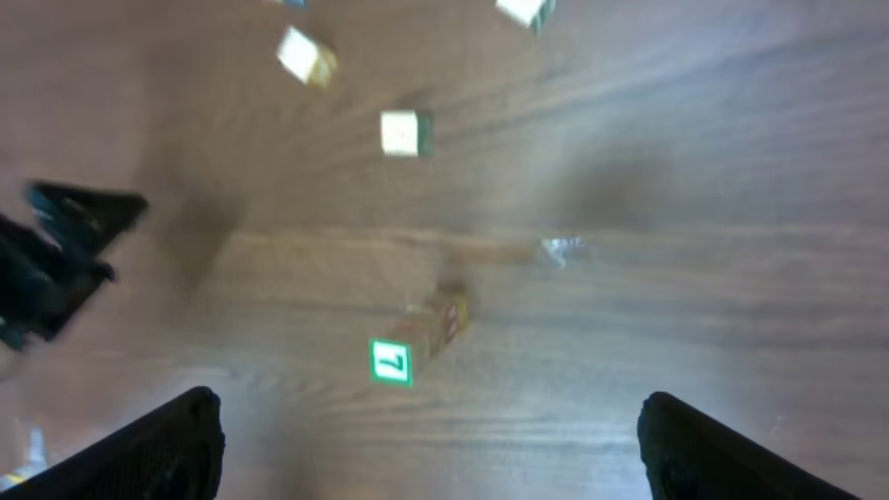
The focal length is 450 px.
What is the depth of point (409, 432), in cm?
44.6
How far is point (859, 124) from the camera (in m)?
0.27
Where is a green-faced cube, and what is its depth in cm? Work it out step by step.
Location: (406, 125)
Opposite edges: (382, 133), (431, 133)
Size in pixels = 431 − 382 = 49 px
Physical size ≈ 4.0 cm
Distance from the camera = focal length × physical size ÷ size in pixels = 450 × 4.0 ÷ 49 = 36.7 cm
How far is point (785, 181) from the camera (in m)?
0.29
